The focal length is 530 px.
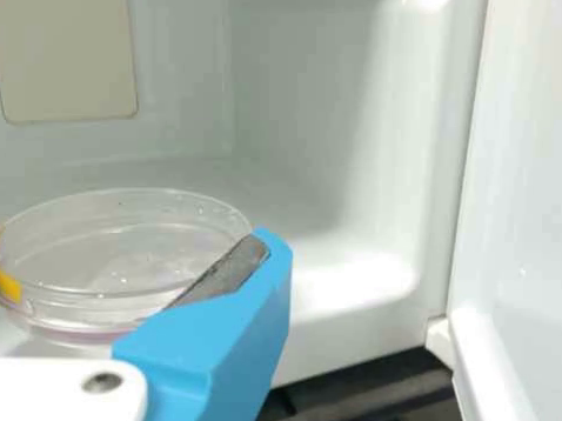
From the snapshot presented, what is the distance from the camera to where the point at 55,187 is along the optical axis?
1.211ft

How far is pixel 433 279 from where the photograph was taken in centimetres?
25.9

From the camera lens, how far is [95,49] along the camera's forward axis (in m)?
0.379

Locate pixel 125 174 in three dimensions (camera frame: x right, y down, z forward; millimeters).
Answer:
(-117, -27, 394)

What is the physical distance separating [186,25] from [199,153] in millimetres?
101

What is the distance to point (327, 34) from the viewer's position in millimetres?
295

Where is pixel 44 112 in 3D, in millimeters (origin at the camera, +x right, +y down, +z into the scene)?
(-173, -72, 384)

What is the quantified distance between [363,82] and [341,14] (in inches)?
1.58

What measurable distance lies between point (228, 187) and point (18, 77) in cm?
16.7

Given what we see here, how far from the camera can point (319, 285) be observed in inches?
10.27

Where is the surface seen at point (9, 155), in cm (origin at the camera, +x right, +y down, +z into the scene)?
(-19.9, -4.0, 38.6)

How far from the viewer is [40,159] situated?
39.4 cm

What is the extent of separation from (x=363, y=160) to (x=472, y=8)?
0.307ft

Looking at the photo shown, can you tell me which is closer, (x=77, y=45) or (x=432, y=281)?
(x=432, y=281)

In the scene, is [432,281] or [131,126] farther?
[131,126]

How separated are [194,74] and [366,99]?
0.603ft

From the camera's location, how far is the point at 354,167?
0.954 ft

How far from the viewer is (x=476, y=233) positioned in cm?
23.6

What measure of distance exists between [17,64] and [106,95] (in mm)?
62

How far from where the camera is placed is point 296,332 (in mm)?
236

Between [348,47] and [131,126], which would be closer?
[348,47]
